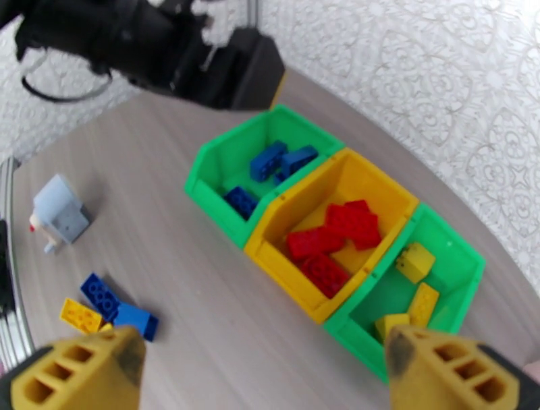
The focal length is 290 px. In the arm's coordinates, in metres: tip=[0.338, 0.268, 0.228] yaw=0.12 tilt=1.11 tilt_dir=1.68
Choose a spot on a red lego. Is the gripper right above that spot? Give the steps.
Red lego: pixel (304, 244)
Going straight down, the gripper lands at: (266, 372)
Gap right in the image ≈ 0.045 m
Gap up in the image ≈ 0.146 m
Image right, in the arm's axes = (cos(yaw), sin(yaw)) = (cos(0.12), sin(0.12)) = (0.993, 0.120)
Image up, in the arm's axes = (-sin(yaw), cos(yaw)) = (-0.120, 0.993)
Move = gap right × image right + gap up × image up = 0.045 × (0.993, 0.120) + 0.146 × (-0.120, 0.993) = (0.027, 0.150) m
Goal = tip + move = (0.338, 0.268) + (0.027, 0.150) = (0.365, 0.418) m
Distance to move = √(0.027² + 0.150²) = 0.152 m
Lined up (within 0.02 m)? 0.152 ≥ 0.02, so no
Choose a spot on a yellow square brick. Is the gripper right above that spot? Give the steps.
Yellow square brick: pixel (426, 297)
Going straight down, the gripper lands at: (266, 372)
Gap right in the image ≈ 0.203 m
Gap up in the image ≈ 0.072 m
Image right, in the arm's axes = (cos(yaw), sin(yaw)) = (cos(0.12), sin(0.12)) = (0.993, 0.120)
Image up, in the arm's axes = (-sin(yaw), cos(yaw)) = (-0.120, 0.993)
Move = gap right × image right + gap up × image up = 0.203 × (0.993, 0.120) + 0.072 × (-0.120, 0.993) = (0.193, 0.096) m
Goal = tip + move = (0.338, 0.268) + (0.193, 0.096) = (0.531, 0.364) m
Distance to move = √(0.193² + 0.096²) = 0.216 m
Lined up (within 0.02 m)? 0.216 ≥ 0.02, so no
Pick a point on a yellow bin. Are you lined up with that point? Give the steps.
Yellow bin: pixel (347, 177)
Going straight down, the gripper lands at: (266, 372)
Gap right in the image ≈ 0.109 m
Gap up in the image ≈ 0.237 m
Image right, in the arm's axes = (cos(yaw), sin(yaw)) = (cos(0.12), sin(0.12)) = (0.993, 0.120)
Image up, in the arm's axes = (-sin(yaw), cos(yaw)) = (-0.120, 0.993)
Move = gap right × image right + gap up × image up = 0.109 × (0.993, 0.120) + 0.237 × (-0.120, 0.993) = (0.080, 0.248) m
Goal = tip + move = (0.338, 0.268) + (0.080, 0.248) = (0.418, 0.516) m
Distance to move = √(0.080² + 0.248²) = 0.261 m
Lined up (within 0.02 m)? 0.261 ≥ 0.02, so no
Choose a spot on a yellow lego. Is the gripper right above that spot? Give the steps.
Yellow lego: pixel (415, 262)
Going straight down, the gripper lands at: (266, 372)
Gap right in the image ≈ 0.183 m
Gap up in the image ≈ 0.112 m
Image right, in the arm's axes = (cos(yaw), sin(yaw)) = (cos(0.12), sin(0.12)) = (0.993, 0.120)
Image up, in the arm's axes = (-sin(yaw), cos(yaw)) = (-0.120, 0.993)
Move = gap right × image right + gap up × image up = 0.183 × (0.993, 0.120) + 0.112 × (-0.120, 0.993) = (0.168, 0.133) m
Goal = tip + move = (0.338, 0.268) + (0.168, 0.133) = (0.506, 0.401) m
Distance to move = √(0.168² + 0.133²) = 0.214 m
Lined up (within 0.02 m)? 0.214 ≥ 0.02, so no
